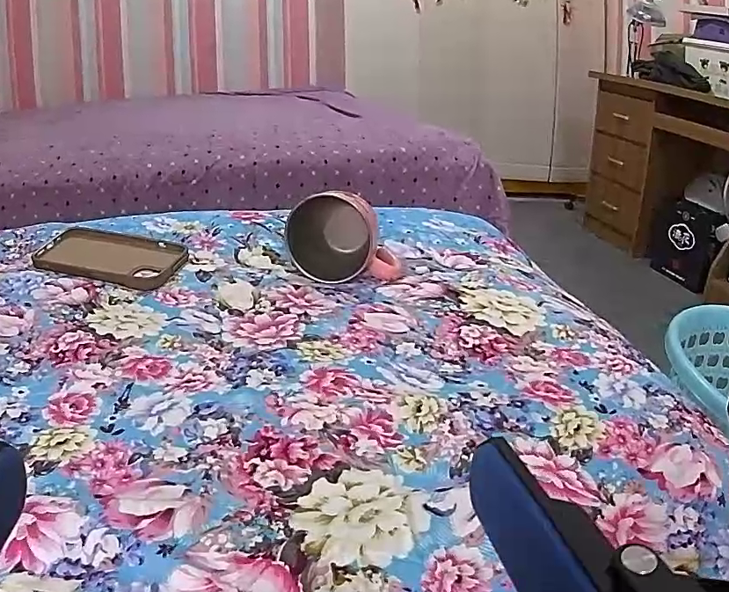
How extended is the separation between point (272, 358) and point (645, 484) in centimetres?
25.0

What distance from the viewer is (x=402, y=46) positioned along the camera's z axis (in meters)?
2.389

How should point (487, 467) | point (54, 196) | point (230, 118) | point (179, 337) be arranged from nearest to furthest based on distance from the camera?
point (487, 467) → point (179, 337) → point (54, 196) → point (230, 118)

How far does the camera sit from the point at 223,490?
0.799 ft

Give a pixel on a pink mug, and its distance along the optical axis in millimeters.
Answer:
[333, 238], 481 millimeters

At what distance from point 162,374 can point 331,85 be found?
101.66 inches

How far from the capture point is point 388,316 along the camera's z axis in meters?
0.417

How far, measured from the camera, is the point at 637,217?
81.65 inches

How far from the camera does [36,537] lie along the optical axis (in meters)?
0.192

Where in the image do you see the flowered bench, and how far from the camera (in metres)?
(210,439), 0.278 metres

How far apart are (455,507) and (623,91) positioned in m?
2.308

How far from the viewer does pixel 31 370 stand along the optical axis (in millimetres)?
314

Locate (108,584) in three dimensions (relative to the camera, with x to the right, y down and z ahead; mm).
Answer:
(-99, 121, 183)

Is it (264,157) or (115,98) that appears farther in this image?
(115,98)

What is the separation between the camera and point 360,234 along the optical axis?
47.2 centimetres

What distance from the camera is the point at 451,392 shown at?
1.092 feet

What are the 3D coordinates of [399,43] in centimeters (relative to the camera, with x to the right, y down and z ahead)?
(21.0, -117.9, 238.1)

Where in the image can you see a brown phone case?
(112, 259)

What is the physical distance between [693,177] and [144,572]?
2.458m

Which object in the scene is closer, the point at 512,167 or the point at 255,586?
the point at 255,586
